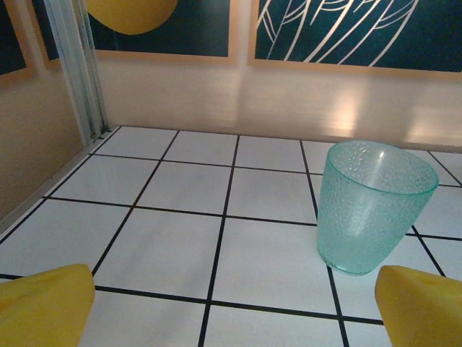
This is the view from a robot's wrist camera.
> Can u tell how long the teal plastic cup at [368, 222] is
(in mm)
approximately 111 mm
